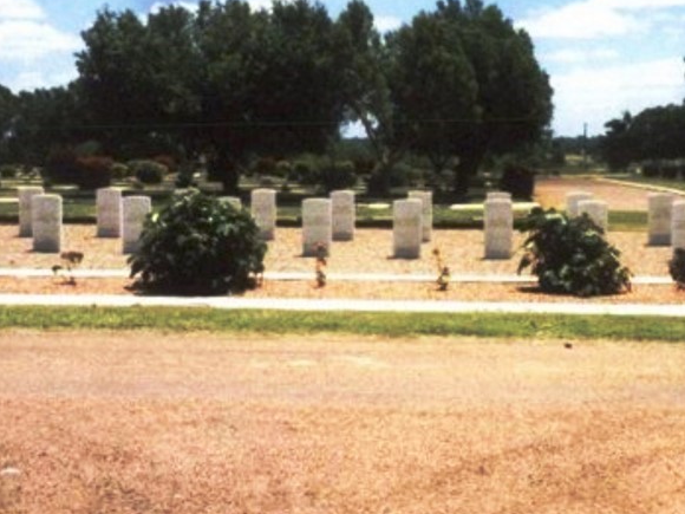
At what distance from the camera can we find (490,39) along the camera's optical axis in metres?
47.2

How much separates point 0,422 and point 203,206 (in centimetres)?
877

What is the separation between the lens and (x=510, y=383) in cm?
927

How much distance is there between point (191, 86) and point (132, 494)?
3793cm

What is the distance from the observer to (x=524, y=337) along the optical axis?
466 inches

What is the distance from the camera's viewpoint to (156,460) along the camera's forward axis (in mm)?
6808

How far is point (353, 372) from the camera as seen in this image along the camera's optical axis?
975cm

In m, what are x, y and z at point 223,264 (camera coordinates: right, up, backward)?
(-1.81, -0.10, -15.76)

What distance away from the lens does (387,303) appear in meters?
14.6

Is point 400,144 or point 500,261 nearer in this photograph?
point 500,261

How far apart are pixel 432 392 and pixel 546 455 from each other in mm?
2037

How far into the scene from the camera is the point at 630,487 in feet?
20.7

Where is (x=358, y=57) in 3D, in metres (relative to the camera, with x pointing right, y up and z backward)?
(0.66, 8.34, -42.61)

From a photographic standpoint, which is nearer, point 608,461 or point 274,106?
point 608,461

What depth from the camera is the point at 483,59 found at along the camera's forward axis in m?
46.2

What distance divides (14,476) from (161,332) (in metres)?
5.52

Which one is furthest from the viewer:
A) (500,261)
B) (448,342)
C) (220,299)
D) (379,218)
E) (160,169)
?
(160,169)

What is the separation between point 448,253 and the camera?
69.8 ft

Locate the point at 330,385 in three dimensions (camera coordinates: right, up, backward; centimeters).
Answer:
(-11, -114, -915)

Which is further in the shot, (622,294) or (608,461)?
(622,294)

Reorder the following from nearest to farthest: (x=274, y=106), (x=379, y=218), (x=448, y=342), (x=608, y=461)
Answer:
1. (x=608, y=461)
2. (x=448, y=342)
3. (x=379, y=218)
4. (x=274, y=106)

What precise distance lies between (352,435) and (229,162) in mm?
36362

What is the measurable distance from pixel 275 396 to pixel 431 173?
5771 cm
